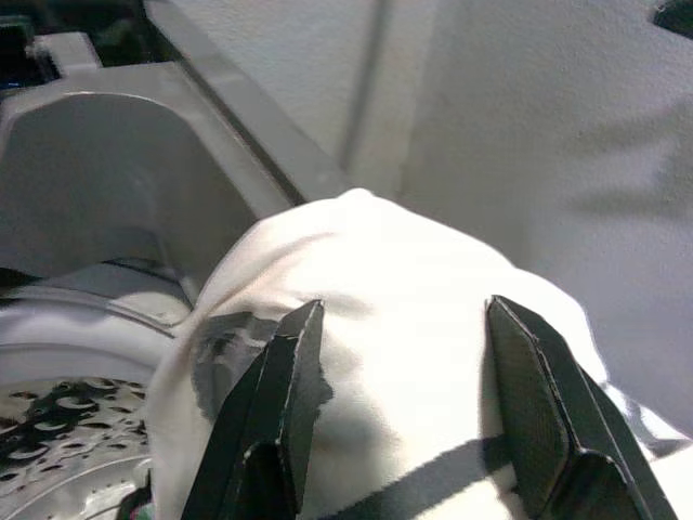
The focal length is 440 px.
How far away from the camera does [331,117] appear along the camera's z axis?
1.683 ft

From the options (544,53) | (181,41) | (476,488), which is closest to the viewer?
(476,488)

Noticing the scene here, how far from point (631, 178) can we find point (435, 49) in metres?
0.263

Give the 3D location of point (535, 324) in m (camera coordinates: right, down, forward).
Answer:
(0.038, 0.014, 0.092)

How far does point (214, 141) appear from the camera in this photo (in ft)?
0.511

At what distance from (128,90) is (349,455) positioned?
151mm

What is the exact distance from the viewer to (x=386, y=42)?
49.0 cm

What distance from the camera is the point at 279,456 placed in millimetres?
70

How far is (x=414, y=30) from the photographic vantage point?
19.68 inches

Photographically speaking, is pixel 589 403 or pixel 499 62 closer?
pixel 589 403

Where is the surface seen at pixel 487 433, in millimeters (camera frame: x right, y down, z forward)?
(29, 37, 93)

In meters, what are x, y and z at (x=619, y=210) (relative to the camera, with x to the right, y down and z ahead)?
(0.252, -0.044, 0.414)

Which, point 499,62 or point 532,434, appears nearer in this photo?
point 532,434

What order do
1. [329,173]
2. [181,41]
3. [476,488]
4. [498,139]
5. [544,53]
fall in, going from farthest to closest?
[498,139]
[544,53]
[181,41]
[329,173]
[476,488]

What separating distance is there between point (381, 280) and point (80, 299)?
25.4 centimetres

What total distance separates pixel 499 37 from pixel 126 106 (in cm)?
40.4

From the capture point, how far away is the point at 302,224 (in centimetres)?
12.9

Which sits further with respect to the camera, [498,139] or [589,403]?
[498,139]

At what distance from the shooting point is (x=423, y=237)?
12.9 cm

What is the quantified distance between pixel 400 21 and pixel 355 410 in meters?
0.488

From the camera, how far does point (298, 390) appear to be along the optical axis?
84 millimetres

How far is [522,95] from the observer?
0.452m

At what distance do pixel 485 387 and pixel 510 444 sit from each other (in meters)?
0.013
